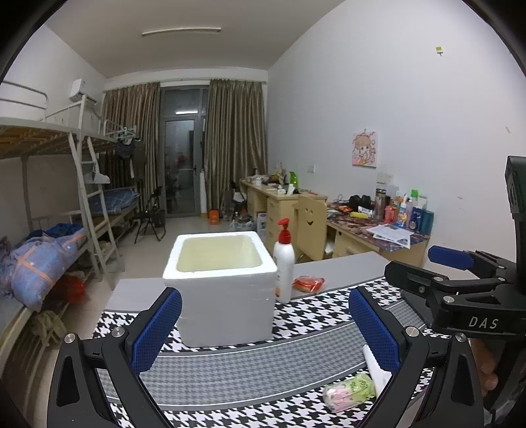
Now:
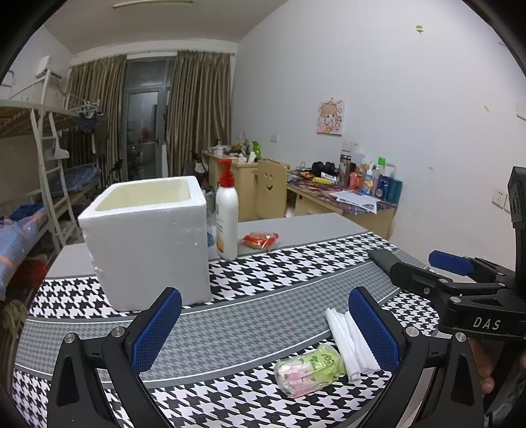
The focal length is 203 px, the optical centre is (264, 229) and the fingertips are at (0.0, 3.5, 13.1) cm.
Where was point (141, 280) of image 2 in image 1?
[218, 325]
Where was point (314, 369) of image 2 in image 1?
[353, 391]
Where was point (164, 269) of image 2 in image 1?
[236, 316]
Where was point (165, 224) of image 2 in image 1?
[244, 285]
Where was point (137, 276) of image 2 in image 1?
[215, 322]
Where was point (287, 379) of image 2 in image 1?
[332, 399]
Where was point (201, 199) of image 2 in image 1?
[271, 263]
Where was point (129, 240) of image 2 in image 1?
[213, 297]
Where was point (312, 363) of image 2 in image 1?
[351, 387]
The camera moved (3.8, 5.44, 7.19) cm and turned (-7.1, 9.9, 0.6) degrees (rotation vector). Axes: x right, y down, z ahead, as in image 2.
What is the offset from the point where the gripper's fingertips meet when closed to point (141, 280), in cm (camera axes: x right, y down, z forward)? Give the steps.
Match in image 1: (218, 325)
Lens distortion: too large to triangulate
Depth: about 23.5 cm
Right of the camera: about -16.8 cm
Down from the camera: about 7.0 cm
Offset = (right, down, depth) - fingertips = (-16.8, 7.0, 23.5) - (0.0, 3.5, 13.1) = (-16.8, 3.5, 10.4) cm
If I closed now, would that point be between the fingertips? no
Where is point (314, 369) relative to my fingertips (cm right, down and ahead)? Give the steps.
Match in image 1: (353, 391)
Lens distortion: too large to triangulate
Depth: about 18.2 cm
Right of the camera: about 5.5 cm
Down from the camera: about 15.6 cm
Offset = (right, down, depth) - fingertips = (5.5, 15.6, 18.2) - (0.0, 3.5, 13.1) = (5.5, 12.1, 5.1) cm
If I closed now, would that point be between the fingertips? no
